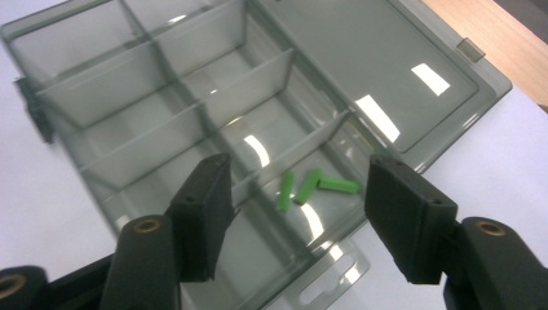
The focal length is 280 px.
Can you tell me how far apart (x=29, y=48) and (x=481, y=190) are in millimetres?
295

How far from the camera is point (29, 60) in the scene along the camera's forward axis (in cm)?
16.5

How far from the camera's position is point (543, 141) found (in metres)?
0.208

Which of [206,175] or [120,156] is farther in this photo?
[120,156]

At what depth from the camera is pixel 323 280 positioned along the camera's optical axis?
159 mm

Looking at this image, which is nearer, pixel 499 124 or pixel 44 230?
pixel 44 230

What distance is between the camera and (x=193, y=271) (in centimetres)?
6.8

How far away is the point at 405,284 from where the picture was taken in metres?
0.164

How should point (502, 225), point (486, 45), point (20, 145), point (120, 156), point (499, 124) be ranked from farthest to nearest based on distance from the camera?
point (486, 45)
point (499, 124)
point (20, 145)
point (120, 156)
point (502, 225)

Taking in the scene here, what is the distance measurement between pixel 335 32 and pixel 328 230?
149mm

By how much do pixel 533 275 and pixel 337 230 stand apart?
0.398ft

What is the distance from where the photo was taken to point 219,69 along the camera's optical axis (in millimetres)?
200

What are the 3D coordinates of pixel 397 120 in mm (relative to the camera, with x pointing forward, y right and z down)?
(195, 86, -24)

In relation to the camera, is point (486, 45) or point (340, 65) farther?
point (486, 45)

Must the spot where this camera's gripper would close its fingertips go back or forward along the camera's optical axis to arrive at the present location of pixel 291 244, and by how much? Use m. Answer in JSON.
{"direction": "forward", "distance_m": 0.052}

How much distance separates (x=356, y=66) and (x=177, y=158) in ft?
0.469

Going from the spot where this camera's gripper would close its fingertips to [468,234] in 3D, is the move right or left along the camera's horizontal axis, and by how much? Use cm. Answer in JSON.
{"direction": "right", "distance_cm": 3.5}

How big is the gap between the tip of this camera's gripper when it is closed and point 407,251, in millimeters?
50

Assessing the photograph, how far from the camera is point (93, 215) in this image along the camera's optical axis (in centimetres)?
16.1

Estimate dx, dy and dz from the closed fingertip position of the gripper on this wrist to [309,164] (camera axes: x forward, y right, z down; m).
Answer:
(0.070, 0.015, 0.000)

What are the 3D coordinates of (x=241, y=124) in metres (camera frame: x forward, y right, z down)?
(0.187, -0.021, -0.020)

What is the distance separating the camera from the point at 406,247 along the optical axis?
0.077 metres

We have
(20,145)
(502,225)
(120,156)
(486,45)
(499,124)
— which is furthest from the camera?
(486,45)

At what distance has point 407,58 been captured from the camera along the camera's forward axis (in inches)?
8.46

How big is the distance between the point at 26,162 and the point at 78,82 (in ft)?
0.218

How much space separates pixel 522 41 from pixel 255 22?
0.254 m

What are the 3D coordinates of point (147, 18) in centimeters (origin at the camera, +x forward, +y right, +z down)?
(20.1, -9.0, -9.8)
